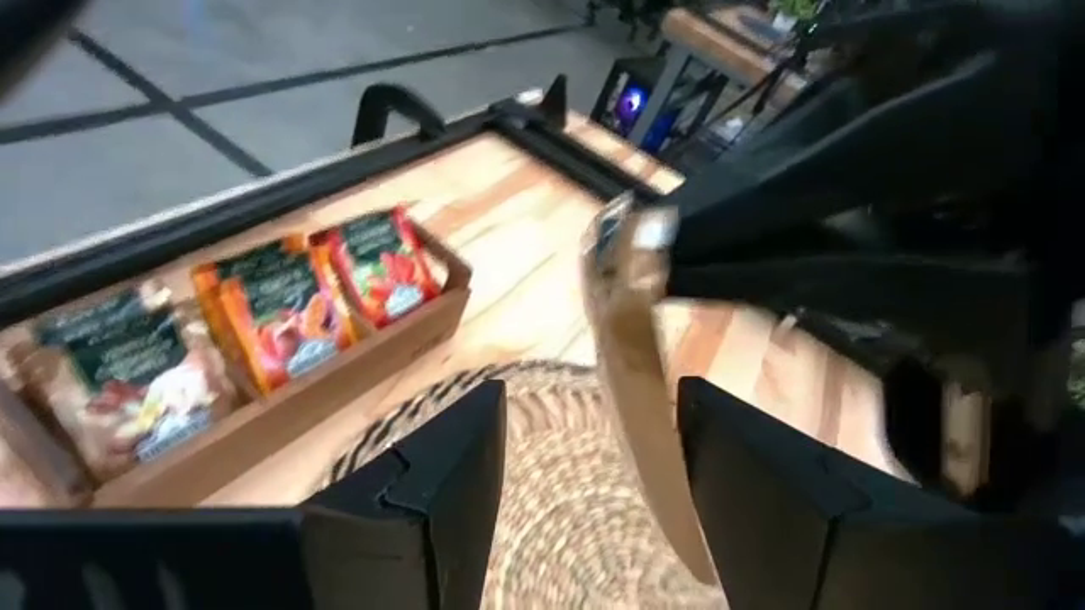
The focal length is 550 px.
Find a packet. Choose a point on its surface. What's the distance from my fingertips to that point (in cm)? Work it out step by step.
Where the fingertips would meet: pixel (596, 407), depth ≈ 11.0 cm
Packet: pixel (370, 246), depth ≈ 35.6 cm
Forward = object depth − fingertip depth = 35.6 − 11.0 = 24.6 cm
Right of the fingertips ≈ -12.4 cm
Down from the fingertips ≈ -6.1 cm
Straight-line distance = √(forward² + right² + down²) = √(24.6² + (-12.4)² + (-6.1)²) = 28.2 cm
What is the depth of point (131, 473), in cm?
23.3
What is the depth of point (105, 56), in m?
1.845
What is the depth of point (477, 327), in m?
0.440
